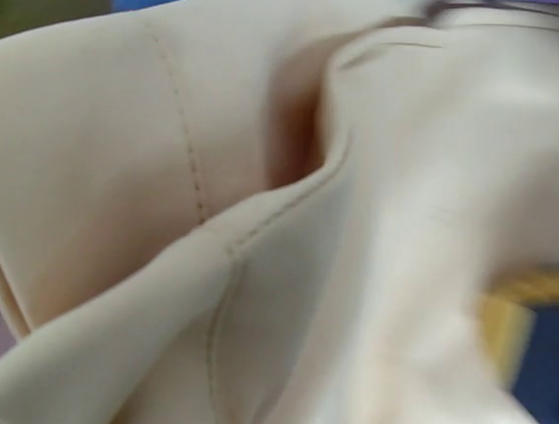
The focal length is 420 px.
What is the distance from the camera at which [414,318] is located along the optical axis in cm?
16.8

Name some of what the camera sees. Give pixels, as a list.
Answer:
- cloth (238, 191)

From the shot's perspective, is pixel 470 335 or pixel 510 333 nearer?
pixel 510 333

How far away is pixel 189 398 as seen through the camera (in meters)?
0.064

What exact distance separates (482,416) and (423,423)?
1.18 inches

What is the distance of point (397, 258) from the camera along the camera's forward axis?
165mm

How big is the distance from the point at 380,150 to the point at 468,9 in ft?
0.252

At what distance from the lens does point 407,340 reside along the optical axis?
170mm

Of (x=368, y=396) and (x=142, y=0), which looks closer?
(x=142, y=0)

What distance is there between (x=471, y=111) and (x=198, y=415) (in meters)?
0.152

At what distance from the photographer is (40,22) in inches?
7.16

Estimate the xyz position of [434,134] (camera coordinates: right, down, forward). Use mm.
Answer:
(63, -32, 157)

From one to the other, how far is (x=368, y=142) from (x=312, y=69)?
0.111ft

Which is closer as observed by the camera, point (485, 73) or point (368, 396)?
point (485, 73)

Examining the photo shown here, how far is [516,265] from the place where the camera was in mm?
161

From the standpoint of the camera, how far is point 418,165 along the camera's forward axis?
159 mm

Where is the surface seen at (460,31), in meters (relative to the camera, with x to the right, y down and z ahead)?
(0.077, -0.076, 0.146)

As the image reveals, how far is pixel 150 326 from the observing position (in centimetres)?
5.7
